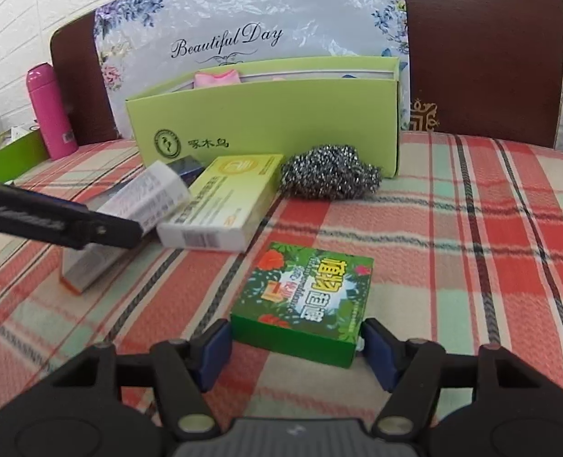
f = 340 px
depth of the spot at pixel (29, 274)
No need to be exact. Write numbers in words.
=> Two hundred forty-one millimetres
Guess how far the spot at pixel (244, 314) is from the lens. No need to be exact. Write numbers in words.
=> One hundred thirty-seven millimetres
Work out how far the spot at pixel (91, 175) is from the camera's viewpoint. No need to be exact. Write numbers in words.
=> Four hundred seven millimetres
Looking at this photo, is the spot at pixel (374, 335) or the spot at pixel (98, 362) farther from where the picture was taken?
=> The spot at pixel (374, 335)
